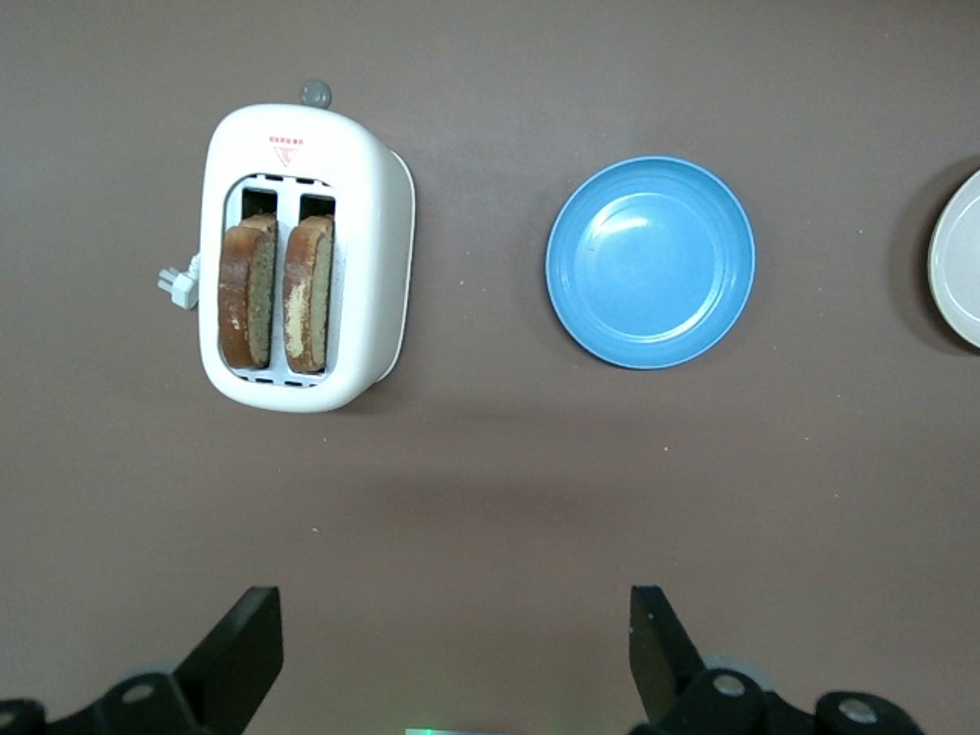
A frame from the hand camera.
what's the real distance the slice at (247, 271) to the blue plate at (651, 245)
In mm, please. about 368 mm
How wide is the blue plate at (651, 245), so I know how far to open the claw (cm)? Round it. about 20 cm
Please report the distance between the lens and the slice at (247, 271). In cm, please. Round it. about 38 cm
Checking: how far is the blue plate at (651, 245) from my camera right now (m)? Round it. about 0.57 m
